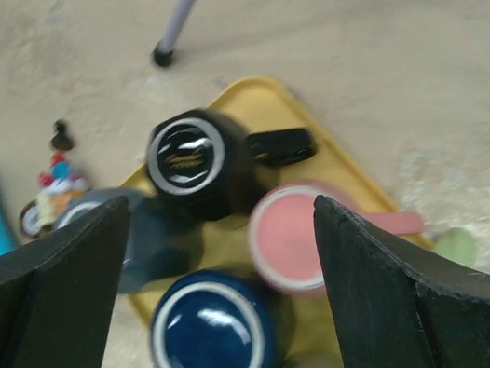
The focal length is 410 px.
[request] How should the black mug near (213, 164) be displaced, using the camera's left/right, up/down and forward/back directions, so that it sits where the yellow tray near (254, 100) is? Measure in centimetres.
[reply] 3.4 cm right, 5.5 cm up and 12.1 cm forward.
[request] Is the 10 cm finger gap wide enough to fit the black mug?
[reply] Yes.
